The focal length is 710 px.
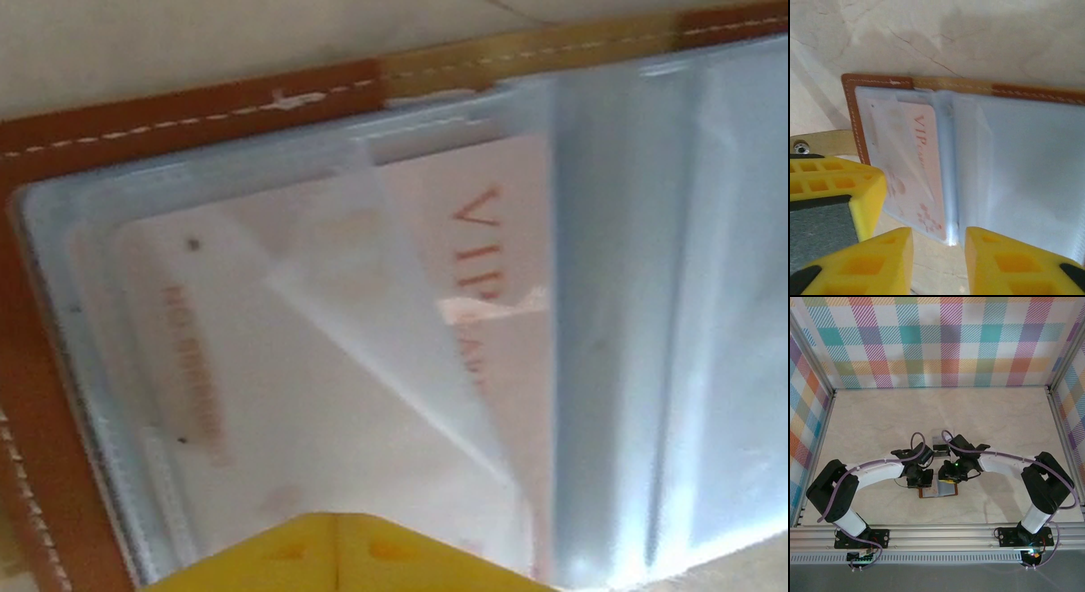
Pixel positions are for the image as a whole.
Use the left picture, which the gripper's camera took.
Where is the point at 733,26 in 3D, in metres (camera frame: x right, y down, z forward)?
(0.049, -0.039, 0.105)

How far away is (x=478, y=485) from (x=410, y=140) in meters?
0.05

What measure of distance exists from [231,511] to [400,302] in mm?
37

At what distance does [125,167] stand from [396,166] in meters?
0.03

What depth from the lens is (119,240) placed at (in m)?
0.08

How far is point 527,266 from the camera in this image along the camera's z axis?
0.313ft

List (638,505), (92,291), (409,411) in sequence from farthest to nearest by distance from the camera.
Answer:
(638,505)
(409,411)
(92,291)

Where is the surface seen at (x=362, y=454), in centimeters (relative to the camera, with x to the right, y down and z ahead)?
(-0.5, 2.2, 9.9)

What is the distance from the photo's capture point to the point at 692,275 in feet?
0.35

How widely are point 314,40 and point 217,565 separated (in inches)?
2.43

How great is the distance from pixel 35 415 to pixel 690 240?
92 mm

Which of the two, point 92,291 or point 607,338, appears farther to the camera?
point 607,338

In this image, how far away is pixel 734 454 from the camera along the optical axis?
0.13m

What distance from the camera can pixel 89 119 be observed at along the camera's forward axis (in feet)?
0.25

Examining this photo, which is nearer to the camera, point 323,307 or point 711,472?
point 323,307

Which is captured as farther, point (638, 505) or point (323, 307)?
point (638, 505)

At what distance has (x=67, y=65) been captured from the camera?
75 millimetres

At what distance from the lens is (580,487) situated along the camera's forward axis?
11.8 cm

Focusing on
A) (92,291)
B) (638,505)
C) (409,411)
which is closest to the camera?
(92,291)

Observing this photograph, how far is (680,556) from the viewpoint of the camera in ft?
0.43

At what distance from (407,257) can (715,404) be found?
0.06m

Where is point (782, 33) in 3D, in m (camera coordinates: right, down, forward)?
(0.056, -0.038, 0.105)

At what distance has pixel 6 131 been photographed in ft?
0.24
